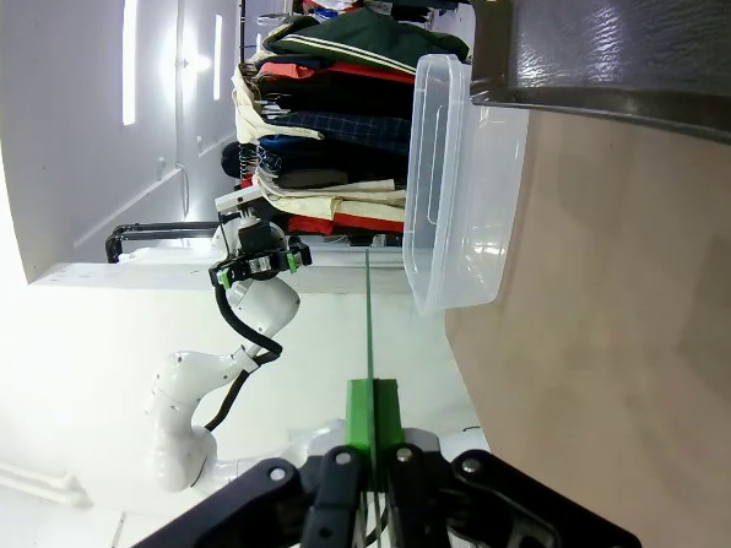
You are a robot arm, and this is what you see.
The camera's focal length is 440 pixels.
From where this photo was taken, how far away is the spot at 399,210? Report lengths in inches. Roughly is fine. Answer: 73 inches
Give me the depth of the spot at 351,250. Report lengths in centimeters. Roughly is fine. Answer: 223 centimeters
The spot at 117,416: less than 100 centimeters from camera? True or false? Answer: False
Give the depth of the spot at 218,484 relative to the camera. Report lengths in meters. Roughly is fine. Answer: 0.77 meters
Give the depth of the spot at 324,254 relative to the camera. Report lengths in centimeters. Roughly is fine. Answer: 217 centimeters
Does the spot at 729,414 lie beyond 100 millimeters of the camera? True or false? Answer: True
